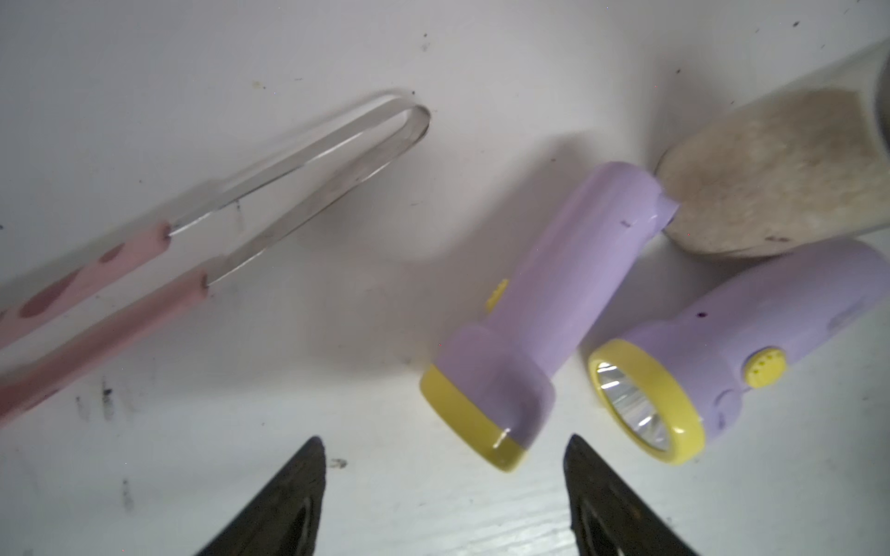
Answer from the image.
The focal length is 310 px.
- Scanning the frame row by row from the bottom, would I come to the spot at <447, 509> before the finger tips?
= yes
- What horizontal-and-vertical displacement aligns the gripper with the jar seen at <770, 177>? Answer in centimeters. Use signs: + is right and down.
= 11.4, -6.7
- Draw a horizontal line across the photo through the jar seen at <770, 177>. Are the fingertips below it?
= yes
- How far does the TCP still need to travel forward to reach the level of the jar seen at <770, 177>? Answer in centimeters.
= 4.9
